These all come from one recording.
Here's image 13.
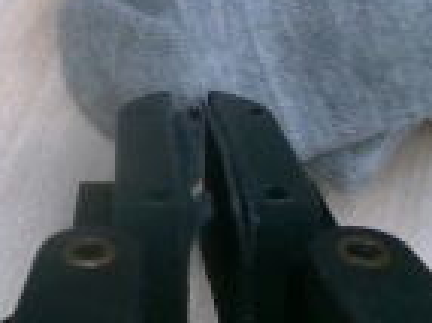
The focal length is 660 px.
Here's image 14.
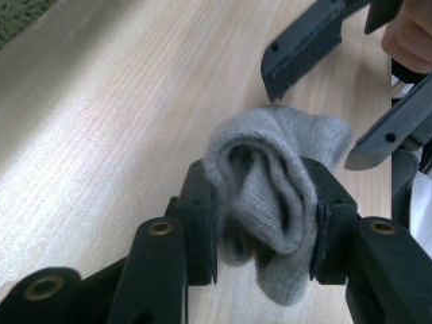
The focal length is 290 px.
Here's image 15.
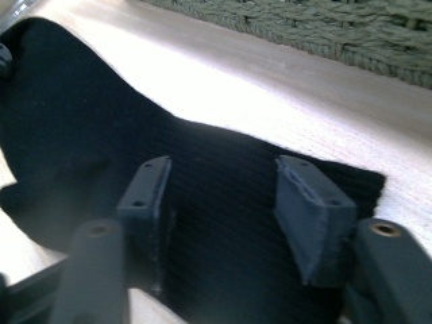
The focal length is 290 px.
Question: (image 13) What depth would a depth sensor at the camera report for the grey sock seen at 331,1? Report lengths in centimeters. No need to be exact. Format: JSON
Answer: {"estimate_cm": 9}

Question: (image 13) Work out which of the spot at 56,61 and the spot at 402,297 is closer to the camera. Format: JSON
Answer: {"estimate": "spot at 402,297"}

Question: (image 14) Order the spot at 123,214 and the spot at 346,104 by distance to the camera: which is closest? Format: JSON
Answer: {"estimate": "spot at 123,214"}

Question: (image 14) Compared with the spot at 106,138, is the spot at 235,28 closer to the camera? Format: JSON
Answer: {"estimate": false}

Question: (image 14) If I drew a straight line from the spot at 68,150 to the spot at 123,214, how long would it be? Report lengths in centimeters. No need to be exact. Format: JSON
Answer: {"estimate_cm": 3}

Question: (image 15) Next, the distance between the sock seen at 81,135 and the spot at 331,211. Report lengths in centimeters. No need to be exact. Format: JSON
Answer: {"estimate_cm": 13}

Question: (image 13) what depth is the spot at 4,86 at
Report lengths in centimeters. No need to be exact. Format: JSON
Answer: {"estimate_cm": 11}

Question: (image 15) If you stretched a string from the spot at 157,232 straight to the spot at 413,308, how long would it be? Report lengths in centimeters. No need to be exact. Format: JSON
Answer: {"estimate_cm": 5}

